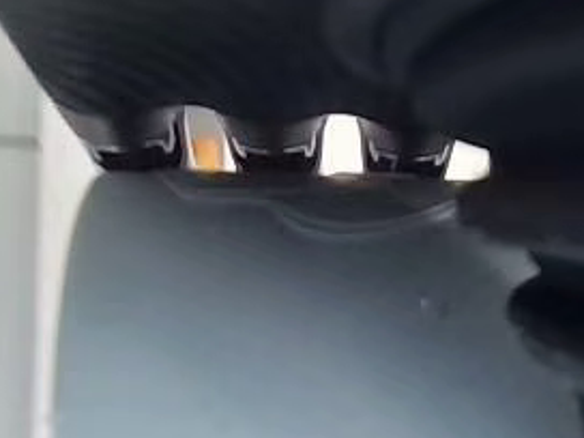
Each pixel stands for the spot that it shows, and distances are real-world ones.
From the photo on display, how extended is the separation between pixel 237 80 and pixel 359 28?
2.3 centimetres

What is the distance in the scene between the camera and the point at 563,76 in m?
0.05

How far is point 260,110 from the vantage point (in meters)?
0.09

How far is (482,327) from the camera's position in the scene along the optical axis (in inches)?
3.20

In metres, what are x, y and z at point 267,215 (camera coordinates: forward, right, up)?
(0.095, -0.003, 0.000)

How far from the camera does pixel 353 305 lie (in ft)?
0.28

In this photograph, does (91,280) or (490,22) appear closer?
(490,22)

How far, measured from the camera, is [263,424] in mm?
78

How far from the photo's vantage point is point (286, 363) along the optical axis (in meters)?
0.08

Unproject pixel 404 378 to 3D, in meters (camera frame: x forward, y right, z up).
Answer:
(0.079, 0.014, -0.020)

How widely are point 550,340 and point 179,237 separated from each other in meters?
0.05

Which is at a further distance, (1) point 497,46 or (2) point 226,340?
(2) point 226,340

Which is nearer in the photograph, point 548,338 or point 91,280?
point 548,338

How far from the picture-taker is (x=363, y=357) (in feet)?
0.26

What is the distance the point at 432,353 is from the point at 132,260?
0.04m

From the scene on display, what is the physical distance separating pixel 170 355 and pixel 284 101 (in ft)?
0.11

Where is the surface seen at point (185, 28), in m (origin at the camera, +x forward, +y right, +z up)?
(0.078, -0.010, 0.019)

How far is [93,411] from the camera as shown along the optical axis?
8.1 centimetres

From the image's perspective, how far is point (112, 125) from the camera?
0.10 metres
